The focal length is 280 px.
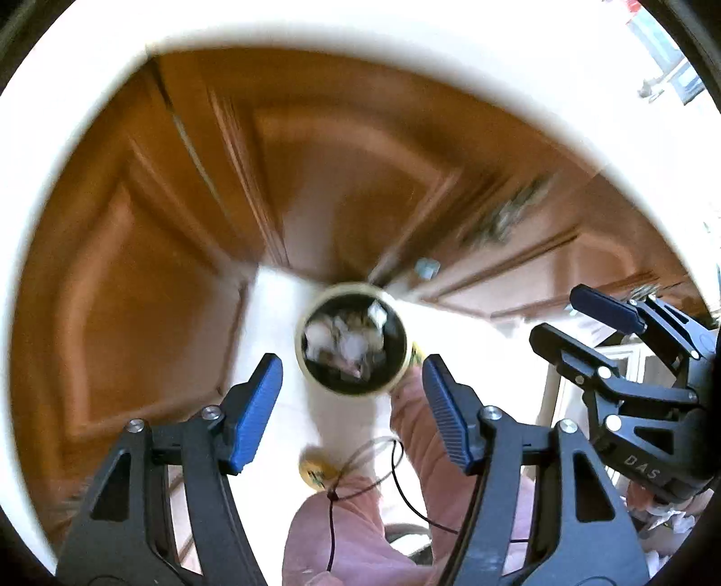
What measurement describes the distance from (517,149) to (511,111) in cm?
4.2

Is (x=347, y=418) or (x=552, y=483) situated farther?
(x=347, y=418)

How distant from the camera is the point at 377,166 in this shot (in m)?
0.25

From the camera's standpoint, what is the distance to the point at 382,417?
2.398 ft

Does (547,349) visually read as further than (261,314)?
No

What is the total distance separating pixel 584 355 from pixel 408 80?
0.625 feet

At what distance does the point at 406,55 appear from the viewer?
0.12m

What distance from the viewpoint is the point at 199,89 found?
0.16 metres

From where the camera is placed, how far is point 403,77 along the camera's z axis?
14.2cm

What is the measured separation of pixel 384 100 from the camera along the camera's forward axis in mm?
169

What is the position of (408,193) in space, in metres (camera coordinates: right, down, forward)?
(0.057, -0.097, 0.283)

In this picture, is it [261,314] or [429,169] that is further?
[261,314]

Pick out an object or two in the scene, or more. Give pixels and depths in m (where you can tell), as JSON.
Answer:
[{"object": "round cream-rimmed trash bin", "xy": [298, 343]}, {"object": "yellow slipper", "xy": [315, 471]}, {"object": "pale blue knob", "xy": [426, 267], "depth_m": 0.474}]

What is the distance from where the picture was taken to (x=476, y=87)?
130mm

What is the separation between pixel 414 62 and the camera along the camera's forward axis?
12.6 cm

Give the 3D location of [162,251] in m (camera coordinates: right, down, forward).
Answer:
(-0.216, -0.037, 0.259)

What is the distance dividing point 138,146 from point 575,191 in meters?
0.38

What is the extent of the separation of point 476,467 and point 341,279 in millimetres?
674
